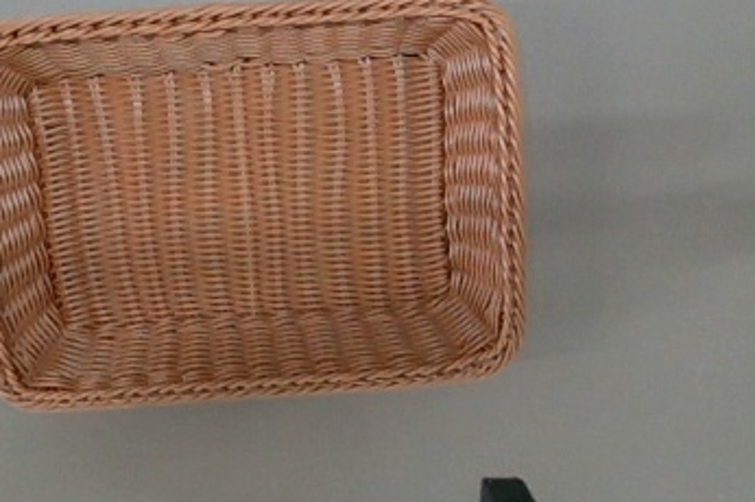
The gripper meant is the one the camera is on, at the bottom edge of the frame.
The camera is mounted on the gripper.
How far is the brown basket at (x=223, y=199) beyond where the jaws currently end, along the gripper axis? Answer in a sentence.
Ignoring sideways offset, the brown basket at (x=223, y=199) is ahead of the fingertips along the gripper's pointing direction by 41.2 cm.
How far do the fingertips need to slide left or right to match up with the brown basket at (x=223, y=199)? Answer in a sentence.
The arm's lateral step to align the jaws with the brown basket at (x=223, y=199) is 3.3 cm left.
